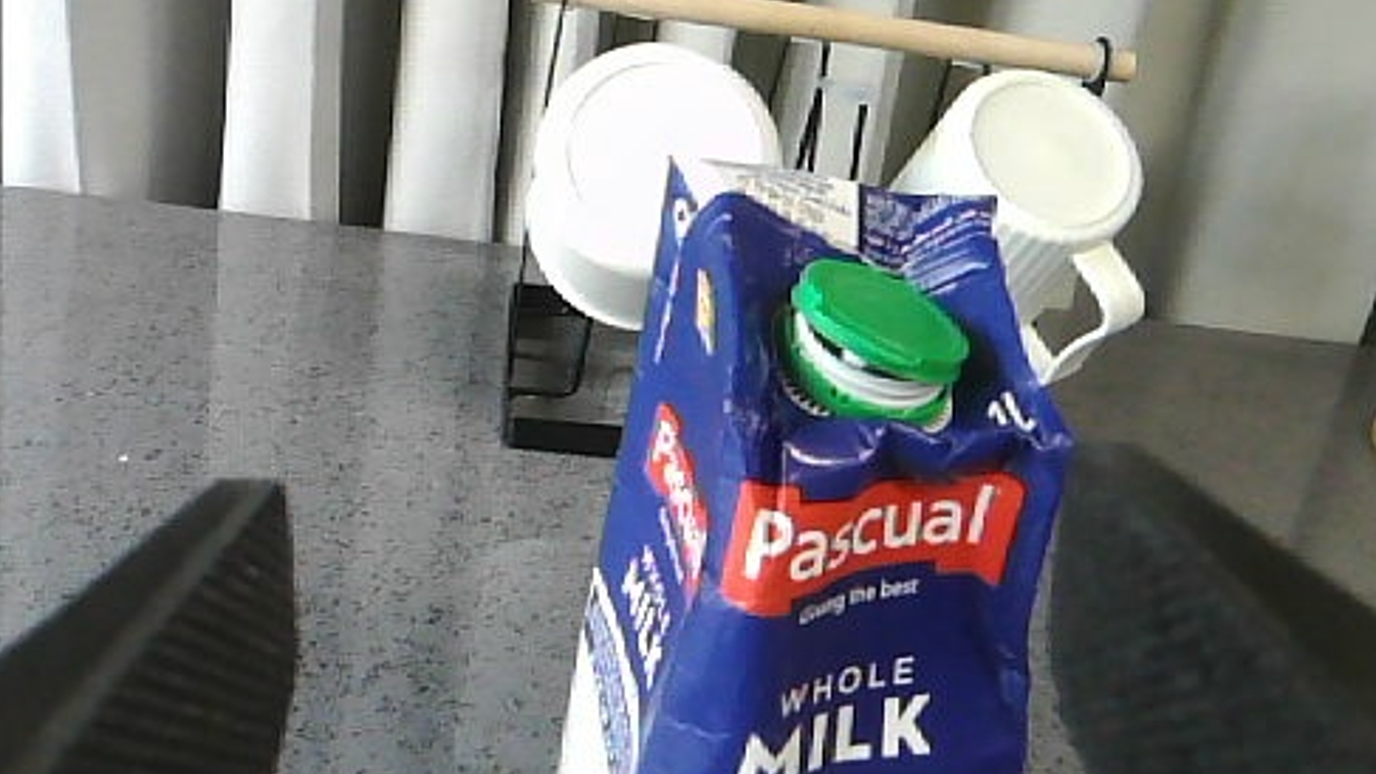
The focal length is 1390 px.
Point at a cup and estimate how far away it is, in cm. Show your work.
Pixel: (1024, 139)
Edge pixels: (961, 95), (1136, 321)
Span in pixels = sqrt((1136 - 961)**2 + (321 - 95)**2) = 286 px
Actual span ~ 10.0 cm
Distance from the camera = focal length * actual span / span in pixels = 1390 * 10.0 / 286 = 48.6 cm
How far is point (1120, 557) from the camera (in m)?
0.102
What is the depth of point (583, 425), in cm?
53.6
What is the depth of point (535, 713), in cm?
40.3
